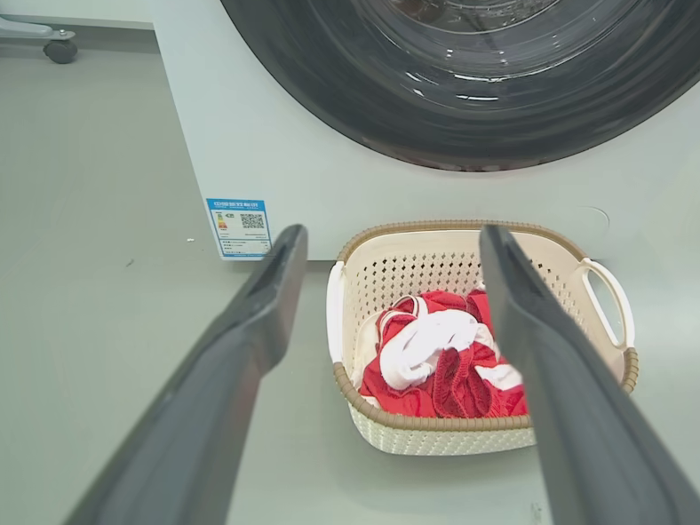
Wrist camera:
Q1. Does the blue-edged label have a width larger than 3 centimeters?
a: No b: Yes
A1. b

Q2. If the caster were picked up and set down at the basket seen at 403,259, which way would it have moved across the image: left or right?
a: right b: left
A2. a

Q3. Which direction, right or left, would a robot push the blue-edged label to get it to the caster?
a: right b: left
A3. b

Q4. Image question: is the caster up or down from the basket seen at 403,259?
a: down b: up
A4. b

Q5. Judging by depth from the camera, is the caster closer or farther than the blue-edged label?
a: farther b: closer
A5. a

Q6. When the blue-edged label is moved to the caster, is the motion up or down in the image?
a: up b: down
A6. a

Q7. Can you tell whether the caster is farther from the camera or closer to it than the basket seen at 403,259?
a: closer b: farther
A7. b

